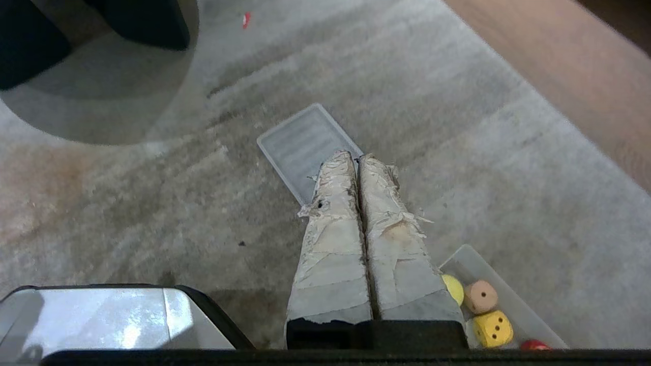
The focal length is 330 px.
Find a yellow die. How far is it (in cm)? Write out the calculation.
Pixel: (494, 329)
Edge pixels: (476, 334), (510, 324)
Apparent span = √((510 - 476)² + (334 - 324)²) = 35 px
True span ≈ 5.8 cm
Distance from the camera = focal length · true span / apparent span = 330 · 5.8 / 35 = 54.7 cm
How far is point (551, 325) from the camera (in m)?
0.589
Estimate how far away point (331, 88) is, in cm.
82.9
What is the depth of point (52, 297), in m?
0.422
